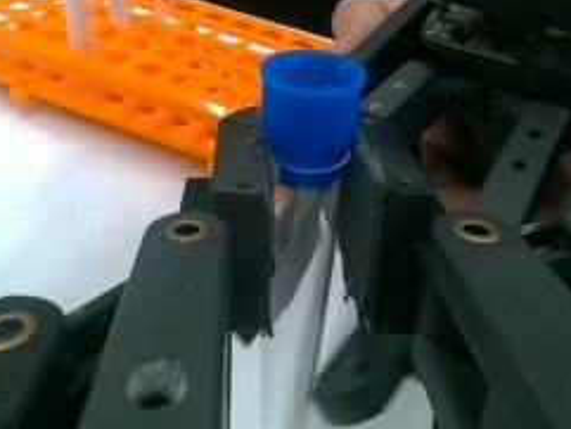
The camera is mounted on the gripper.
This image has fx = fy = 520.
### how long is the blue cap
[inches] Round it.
It comes to about 1 inch.

